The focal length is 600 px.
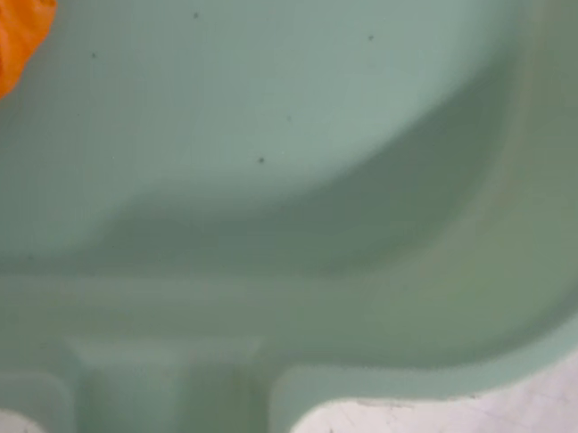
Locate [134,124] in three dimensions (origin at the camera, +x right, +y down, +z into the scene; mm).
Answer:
(-27, -15, 99)

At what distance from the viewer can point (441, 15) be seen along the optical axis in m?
0.110

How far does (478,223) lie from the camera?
0.110m

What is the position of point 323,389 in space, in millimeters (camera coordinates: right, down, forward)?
(3, 20, 78)

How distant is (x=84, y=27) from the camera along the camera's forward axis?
9.4 centimetres

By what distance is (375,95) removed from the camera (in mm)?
108

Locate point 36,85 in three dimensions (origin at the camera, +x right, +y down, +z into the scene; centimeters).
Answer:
(-4.2, -2.0, 9.3)

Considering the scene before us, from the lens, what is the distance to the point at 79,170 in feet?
0.318

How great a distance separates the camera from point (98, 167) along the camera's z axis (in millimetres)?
98

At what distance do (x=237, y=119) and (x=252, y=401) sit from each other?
0.149 feet

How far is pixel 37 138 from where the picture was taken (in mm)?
94

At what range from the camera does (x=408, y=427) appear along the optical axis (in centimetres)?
13.9

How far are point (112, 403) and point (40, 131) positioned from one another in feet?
0.147

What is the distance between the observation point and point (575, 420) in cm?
15.1
